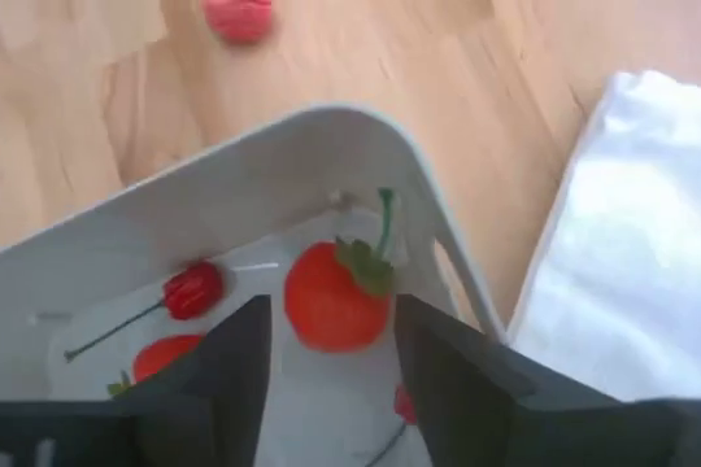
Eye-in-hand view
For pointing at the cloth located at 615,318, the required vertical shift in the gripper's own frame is down.
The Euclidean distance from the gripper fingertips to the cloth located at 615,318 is 10.9 centimetres.
